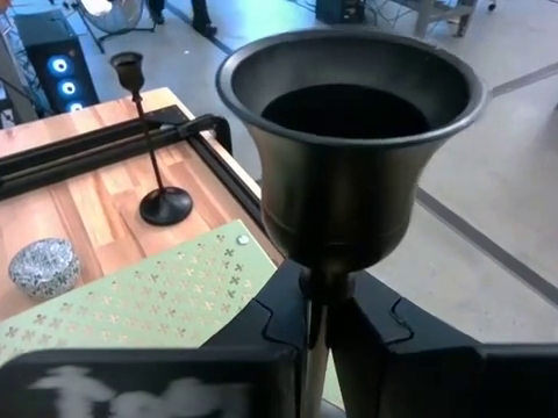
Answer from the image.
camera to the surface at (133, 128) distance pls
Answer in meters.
approx. 0.62 meters
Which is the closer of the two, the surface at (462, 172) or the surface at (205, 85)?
the surface at (462, 172)
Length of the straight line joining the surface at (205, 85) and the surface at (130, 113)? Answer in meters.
approx. 2.00 meters
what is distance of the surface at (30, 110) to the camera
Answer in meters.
approx. 1.42 meters
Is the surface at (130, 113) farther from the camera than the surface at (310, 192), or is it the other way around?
the surface at (130, 113)
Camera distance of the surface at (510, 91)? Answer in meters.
approx. 2.48 meters
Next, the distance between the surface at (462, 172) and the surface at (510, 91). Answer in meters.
approx. 1.05 meters
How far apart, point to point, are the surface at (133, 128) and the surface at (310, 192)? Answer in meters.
approx. 0.61 meters
